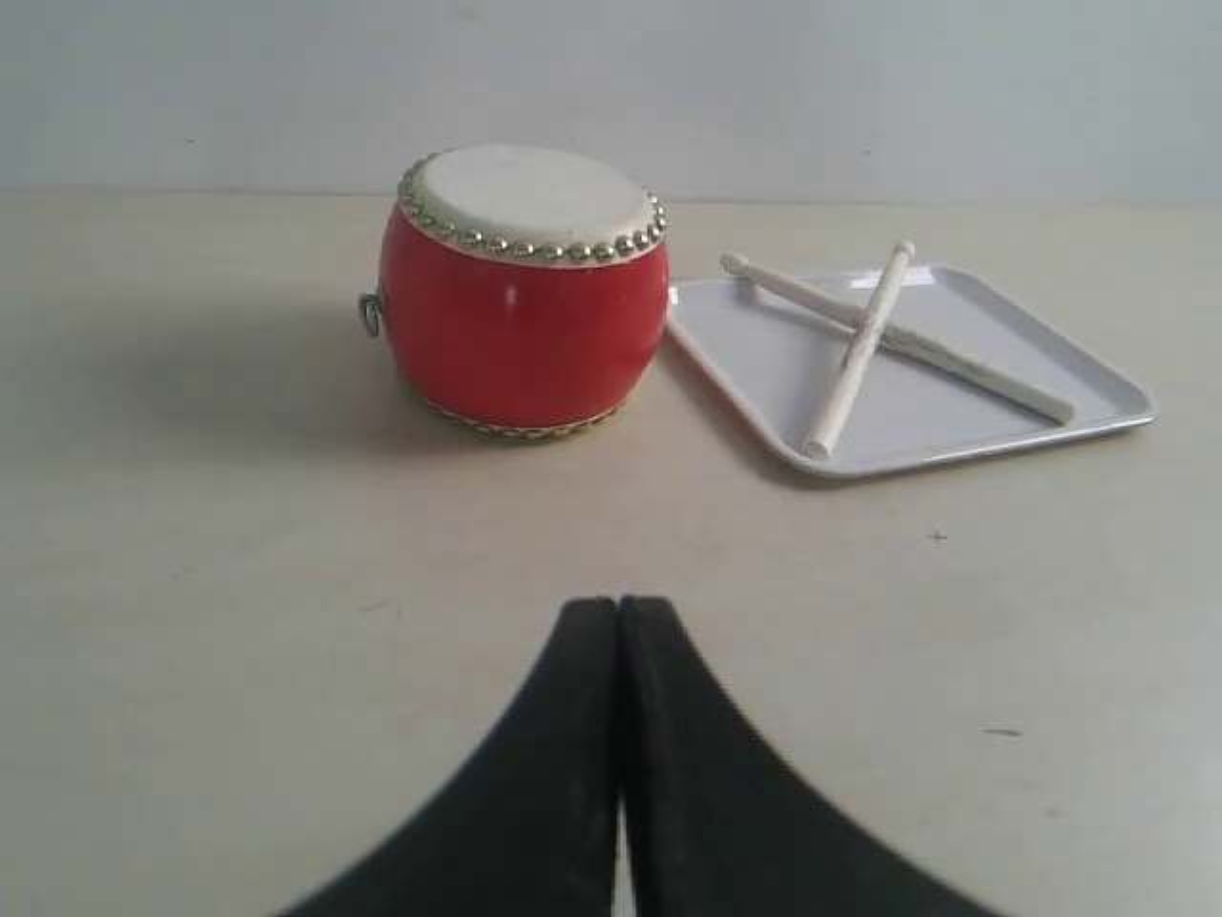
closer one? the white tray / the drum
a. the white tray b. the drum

b. the drum

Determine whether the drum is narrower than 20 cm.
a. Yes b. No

a. Yes

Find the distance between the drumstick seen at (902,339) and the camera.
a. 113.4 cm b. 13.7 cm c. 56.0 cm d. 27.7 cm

c. 56.0 cm

